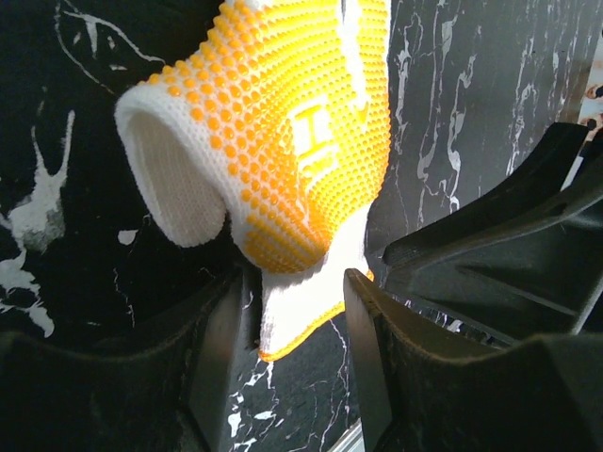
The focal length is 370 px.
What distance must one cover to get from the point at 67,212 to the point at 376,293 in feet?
0.302

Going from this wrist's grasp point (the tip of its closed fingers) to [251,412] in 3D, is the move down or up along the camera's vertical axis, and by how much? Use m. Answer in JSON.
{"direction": "down", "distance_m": 0.073}

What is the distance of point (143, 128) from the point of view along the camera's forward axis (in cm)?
9.6

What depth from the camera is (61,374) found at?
0.135ft

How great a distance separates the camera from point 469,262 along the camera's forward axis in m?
0.168

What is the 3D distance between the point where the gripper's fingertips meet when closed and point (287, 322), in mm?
27

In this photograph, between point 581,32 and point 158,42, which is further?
point 581,32

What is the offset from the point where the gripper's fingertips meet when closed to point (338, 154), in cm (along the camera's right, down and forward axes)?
(1.9, -5.0, 0.4)

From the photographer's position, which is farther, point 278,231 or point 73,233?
point 278,231

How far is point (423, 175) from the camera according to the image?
0.794ft

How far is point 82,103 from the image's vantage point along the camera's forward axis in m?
0.098

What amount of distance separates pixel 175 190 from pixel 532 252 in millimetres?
149

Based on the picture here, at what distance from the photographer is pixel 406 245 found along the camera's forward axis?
21.1cm

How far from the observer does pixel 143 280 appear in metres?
0.124

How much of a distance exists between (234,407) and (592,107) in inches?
26.48

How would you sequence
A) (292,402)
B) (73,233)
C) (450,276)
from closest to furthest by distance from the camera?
(73,233)
(450,276)
(292,402)

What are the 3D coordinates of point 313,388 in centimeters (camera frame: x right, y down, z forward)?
(1.1, 9.4, 21.7)

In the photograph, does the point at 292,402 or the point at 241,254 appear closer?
the point at 241,254

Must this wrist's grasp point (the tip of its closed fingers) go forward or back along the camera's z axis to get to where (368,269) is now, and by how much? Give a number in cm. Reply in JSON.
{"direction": "forward", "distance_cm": 6.2}

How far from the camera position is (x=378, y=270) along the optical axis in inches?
9.16

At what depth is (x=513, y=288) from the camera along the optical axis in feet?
0.527

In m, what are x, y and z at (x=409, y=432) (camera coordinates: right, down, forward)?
(0.022, 0.039, 0.069)

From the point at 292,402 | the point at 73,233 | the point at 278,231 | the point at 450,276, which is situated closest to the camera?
the point at 73,233

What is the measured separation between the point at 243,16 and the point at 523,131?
1.164ft

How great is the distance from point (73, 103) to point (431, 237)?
0.584ft

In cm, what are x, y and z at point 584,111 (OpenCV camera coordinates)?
(44.9, -18.2, 56.4)

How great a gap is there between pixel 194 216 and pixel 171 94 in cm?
4.0
